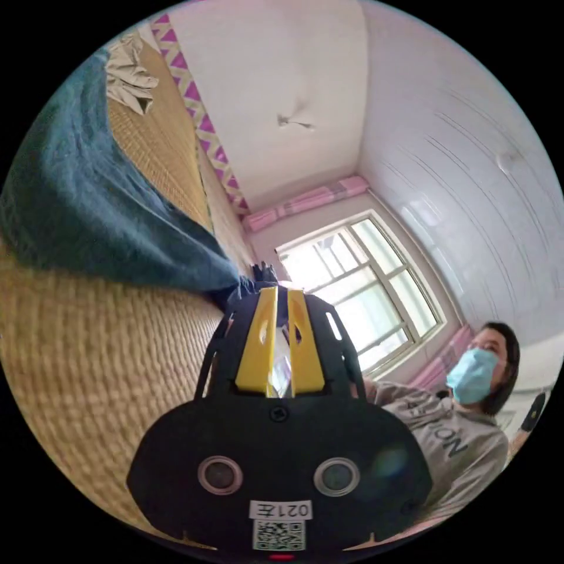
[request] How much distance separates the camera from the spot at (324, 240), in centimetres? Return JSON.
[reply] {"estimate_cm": 331.3}
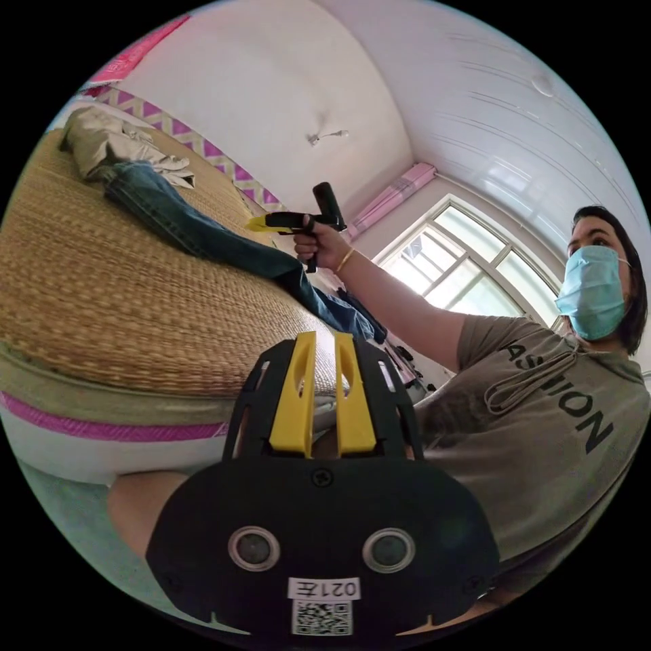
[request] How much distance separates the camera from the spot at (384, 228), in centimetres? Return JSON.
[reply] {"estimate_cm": 298.0}
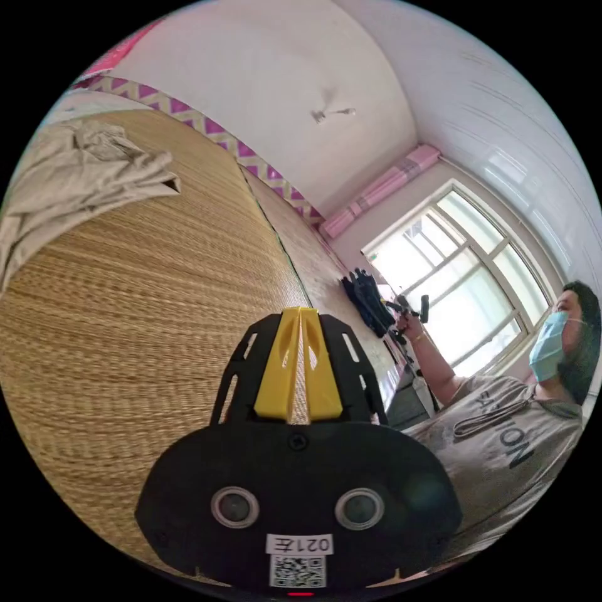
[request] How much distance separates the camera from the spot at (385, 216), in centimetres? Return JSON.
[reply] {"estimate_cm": 259.8}
